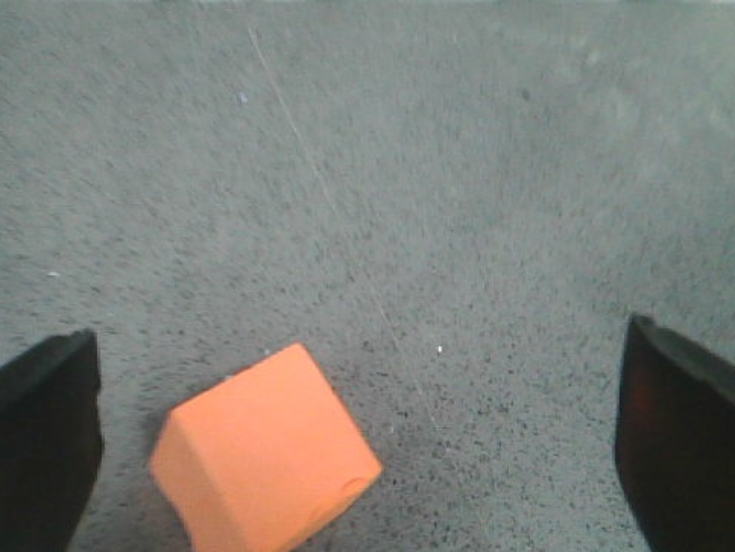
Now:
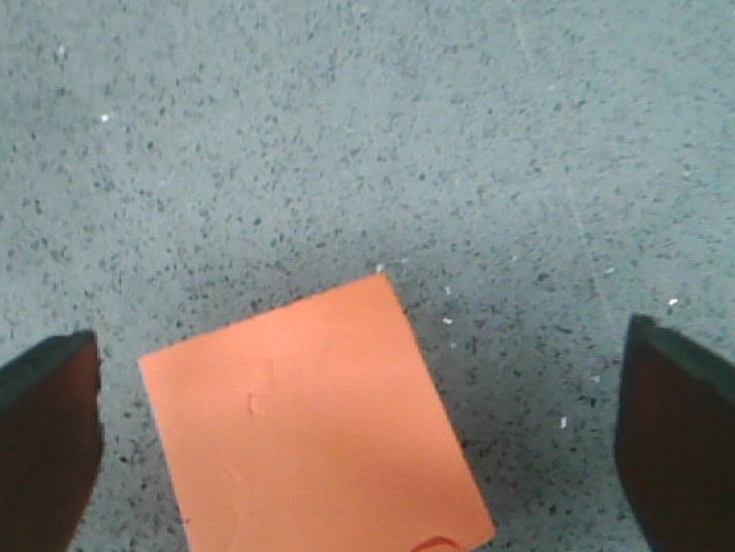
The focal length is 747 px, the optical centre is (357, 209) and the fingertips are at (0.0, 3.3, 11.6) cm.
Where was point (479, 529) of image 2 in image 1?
[374, 468]
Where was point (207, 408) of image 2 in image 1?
[219, 429]
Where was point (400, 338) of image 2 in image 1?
[316, 375]
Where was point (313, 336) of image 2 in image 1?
[266, 383]
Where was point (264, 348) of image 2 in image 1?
[241, 394]
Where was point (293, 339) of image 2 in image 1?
[255, 387]
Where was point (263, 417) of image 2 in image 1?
[248, 432]
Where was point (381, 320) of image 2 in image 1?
[304, 367]
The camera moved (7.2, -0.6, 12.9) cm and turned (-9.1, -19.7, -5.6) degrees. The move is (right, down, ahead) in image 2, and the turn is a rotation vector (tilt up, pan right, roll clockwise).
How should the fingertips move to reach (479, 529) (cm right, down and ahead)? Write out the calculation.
In image 1: (374, 468)
Lens distortion: small
Without the rotation = (374, 468) rotated by (9.1, 19.7, 5.6) degrees = (616, 365)
Shift in y = 365 - 529 = -164 px
Pixels from centre = 365 - 209 = 156 px
Depth = (focal length * move down - pixels from centre * move ahead) / shift = (747 * (-0.6) - 156 * 12.9) / (-164) = (-448.2 - 2012.4) / (-164) = -2460.6 / (-164) = 15.0 cm
Right of the camera = (x - centre x) * depth / focal length = (479 - 357) * 15.0 / 747 = 2.4 cm
Down from the camera = (y - centre y) * depth / focal length = (529 - 209) * 15.0 / 747 = 6.4 cm
From the fingertips = (right, down, depth) - fingertips = (2.4, 6.4, 15.0) - (0.0, 3.3, 11.6) = (2.4, 3.1, 3.4) cm
Is that point where the fingertips would close? no
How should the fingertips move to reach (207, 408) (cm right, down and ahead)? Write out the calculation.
In image 1: (219, 429)
Lens distortion: small
Without the rotation = (219, 429) rotated by (9.1, 19.7, 5.6) degrees = (464, 301)
Shift in x = 464 - 207 = 257 px
Pixels from centre = 464 - 357 = 107 px
Depth = (focal length * move right - pixels from centre * move ahead) / shift = (747 * 7.2 - 107 * 12.9) / 257 = (5378.4 - 1380.3) / 257 = 3998.1 / 257 = 15.6 cm
Right of the camera = (x - centre x) * depth / focal length = (207 - 357) * 15.6 / 747 = -3.1 cm
Down from the camera = (y - centre y) * depth / focal length = (408 - 209) * 15.6 / 747 = 4.2 cm
From the fingertips = (right, down, depth) - fingertips = (-3.1, 4.2, 15.6) - (0.0, 3.3, 11.6) = (-3.1, 0.9, 4.0) cm
Is that point where the fingertips would close? no
